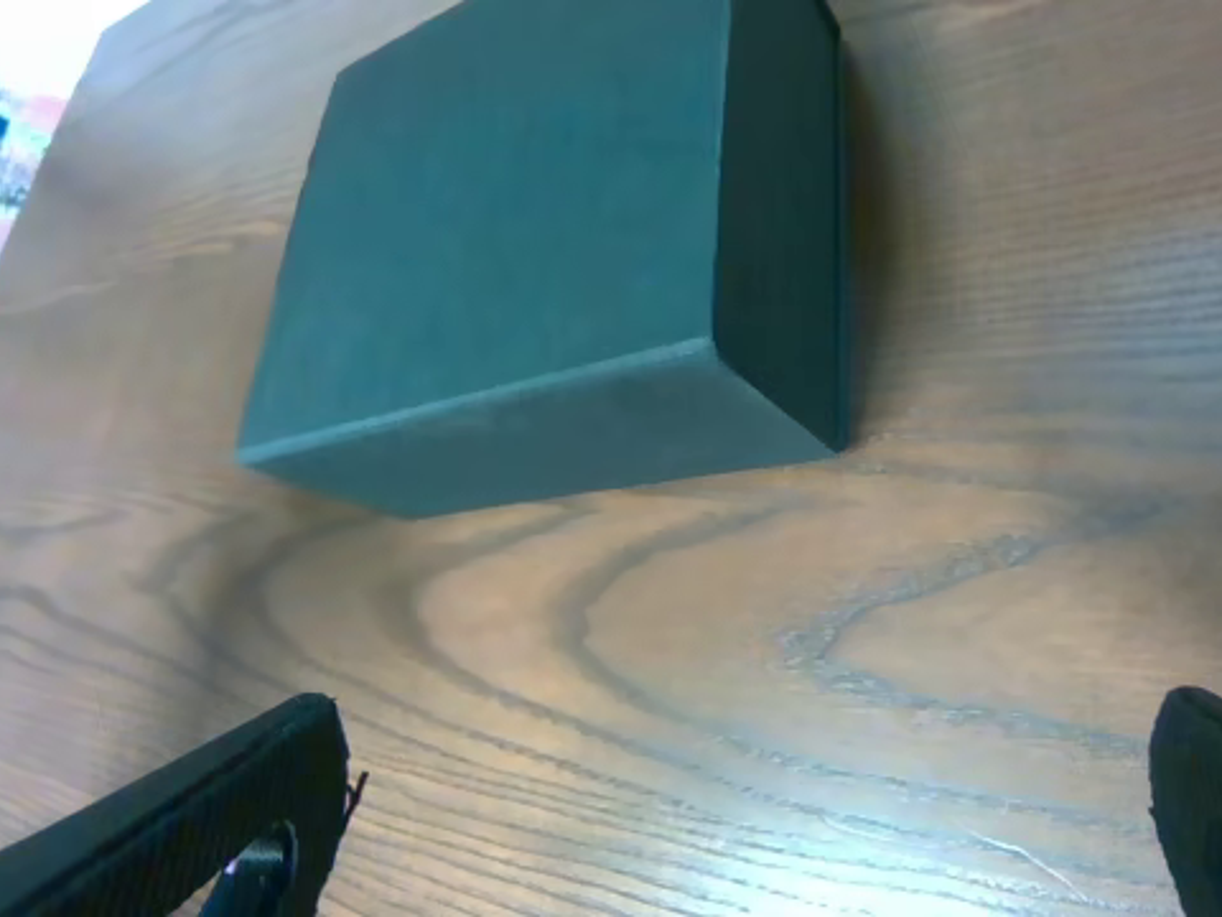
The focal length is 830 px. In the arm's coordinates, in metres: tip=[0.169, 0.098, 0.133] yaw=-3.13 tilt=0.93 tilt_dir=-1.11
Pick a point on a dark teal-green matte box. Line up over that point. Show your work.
Dark teal-green matte box: at (558, 329)
Going straight down, the gripper lands at: (1021, 773)
Offset right in the picture ≈ -0.091 m
Offset up in the picture ≈ 0.111 m
Picture right, in the arm's axes = (cos(yaw), sin(yaw)) = (cos(-3.13), sin(-3.13)) = (-1.000, -0.012)
Picture up, in the arm's axes = (-sin(yaw), cos(yaw)) = (0.012, -1.000)
Move = offset right × picture right + offset up × picture up = -0.091 × (-1.000, -0.012) + 0.111 × (0.012, -1.000) = (0.092, -0.110) m
Goal = tip + move = (0.169, 0.098) + (0.092, -0.110) = (0.261, -0.012) m
Distance to move = √(0.092² + (-0.110)²) = 0.143 m
Lined up before moving (within 0.02 m)? 0.143 ≥ 0.02, so no
